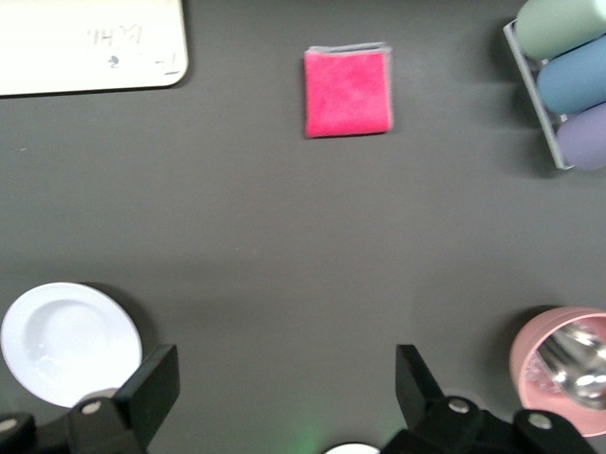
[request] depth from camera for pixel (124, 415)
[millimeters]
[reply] 110
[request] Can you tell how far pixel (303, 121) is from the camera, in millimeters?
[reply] 544
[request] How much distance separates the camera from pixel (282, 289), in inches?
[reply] 23.6
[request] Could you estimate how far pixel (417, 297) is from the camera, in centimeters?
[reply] 59.8
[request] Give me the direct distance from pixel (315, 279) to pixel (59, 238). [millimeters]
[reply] 415
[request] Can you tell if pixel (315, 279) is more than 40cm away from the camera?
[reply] yep
